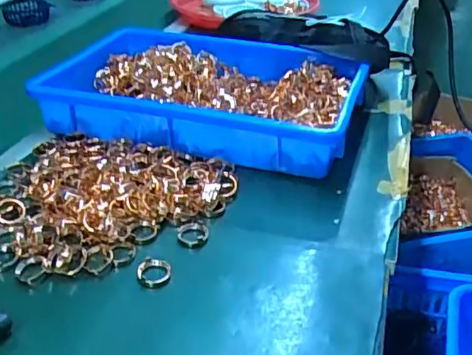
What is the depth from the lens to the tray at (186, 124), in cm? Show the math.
Edges: (32, 78), (346, 135)
Actual span across the view ≈ 39.1 cm
Span in the image = √((346 − 32)² + (135 − 78)²) = 319 px
Focal length ≈ 560 px
Distance from the camera = focal length × actual span / span in the image = 560 × 39.1 / 319 = 68.6 cm
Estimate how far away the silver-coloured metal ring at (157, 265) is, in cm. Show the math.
Edges: (136, 273), (171, 273)
Actual span across the view ≈ 2.9 cm
Span in the image = 171 − 136 = 35 px
Distance from the camera = focal length × actual span / span in the image = 560 × 2.9 / 35 = 46.4 cm
